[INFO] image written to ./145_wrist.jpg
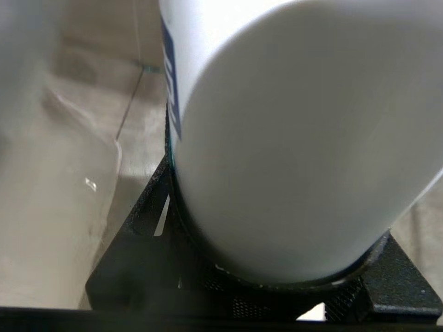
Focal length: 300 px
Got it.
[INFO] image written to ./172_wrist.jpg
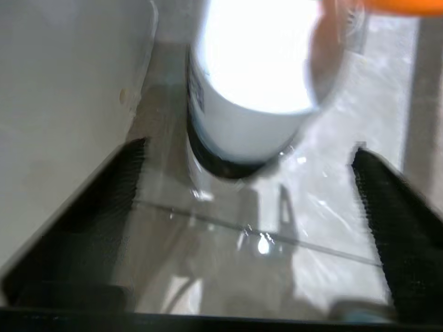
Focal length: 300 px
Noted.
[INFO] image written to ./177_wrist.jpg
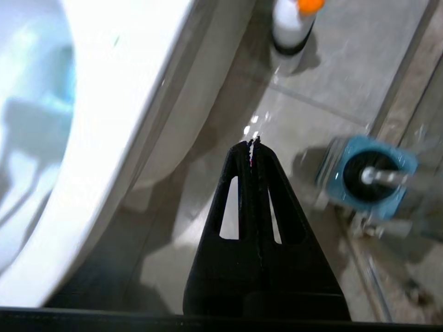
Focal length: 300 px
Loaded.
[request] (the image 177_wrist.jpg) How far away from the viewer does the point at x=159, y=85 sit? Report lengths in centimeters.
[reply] roughly 21.4 cm
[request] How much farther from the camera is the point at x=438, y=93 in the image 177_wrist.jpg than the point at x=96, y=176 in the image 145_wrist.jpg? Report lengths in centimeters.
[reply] 7.6 cm
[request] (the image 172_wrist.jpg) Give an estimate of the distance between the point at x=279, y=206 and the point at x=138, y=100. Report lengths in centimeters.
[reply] roughly 19.3 cm
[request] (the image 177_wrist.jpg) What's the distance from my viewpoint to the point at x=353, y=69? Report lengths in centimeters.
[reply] roughly 56.5 cm
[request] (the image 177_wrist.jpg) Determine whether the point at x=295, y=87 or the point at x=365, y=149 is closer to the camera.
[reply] the point at x=365, y=149
